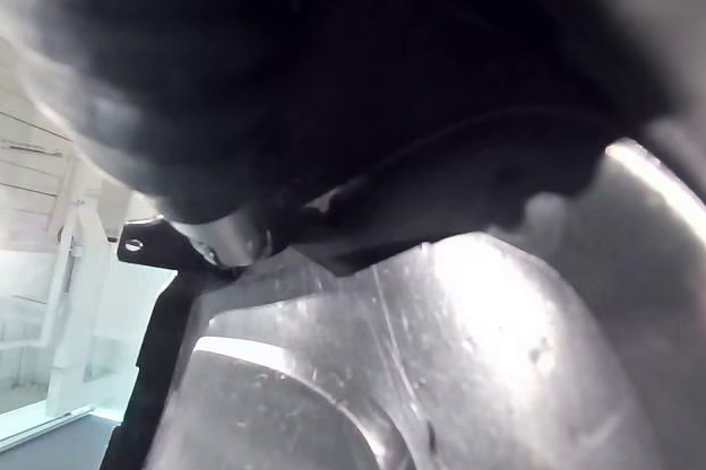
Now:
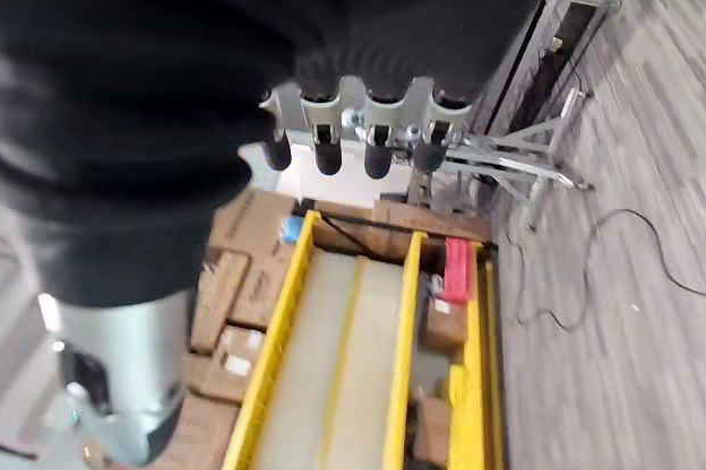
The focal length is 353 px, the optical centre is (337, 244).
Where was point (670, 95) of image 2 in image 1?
out of view
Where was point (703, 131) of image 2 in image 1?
out of view
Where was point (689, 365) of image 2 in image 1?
out of view
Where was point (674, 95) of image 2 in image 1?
out of view
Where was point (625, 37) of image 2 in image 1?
out of view
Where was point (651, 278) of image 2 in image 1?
out of view
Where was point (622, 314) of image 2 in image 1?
out of view
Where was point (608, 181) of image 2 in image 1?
out of view
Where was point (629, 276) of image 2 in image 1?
out of view
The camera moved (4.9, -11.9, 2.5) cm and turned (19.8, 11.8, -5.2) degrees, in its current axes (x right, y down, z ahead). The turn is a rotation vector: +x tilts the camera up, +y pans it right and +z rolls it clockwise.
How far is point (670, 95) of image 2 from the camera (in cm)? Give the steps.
Match in image 1: out of view, so can't triangulate
Estimated depth ~ 112.9 cm
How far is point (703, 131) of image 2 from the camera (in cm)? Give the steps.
Match in image 1: out of view, so can't triangulate
Estimated depth ~ 97.6 cm
